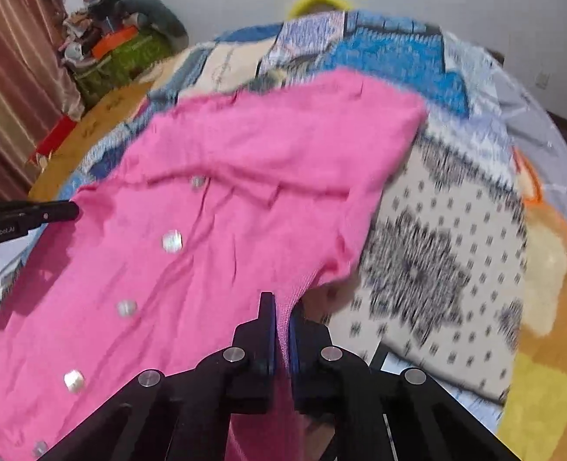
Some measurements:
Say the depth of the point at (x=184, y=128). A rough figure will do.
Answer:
28 cm
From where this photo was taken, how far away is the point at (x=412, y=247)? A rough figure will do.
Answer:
19 cm
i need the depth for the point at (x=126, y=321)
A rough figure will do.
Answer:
15 cm
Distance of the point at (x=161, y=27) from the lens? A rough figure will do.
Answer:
116 cm
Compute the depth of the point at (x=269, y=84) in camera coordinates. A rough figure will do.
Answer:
43 cm
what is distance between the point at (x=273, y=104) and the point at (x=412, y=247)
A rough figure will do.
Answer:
20 cm
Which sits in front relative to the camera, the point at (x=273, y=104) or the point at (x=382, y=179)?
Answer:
The point at (x=382, y=179)
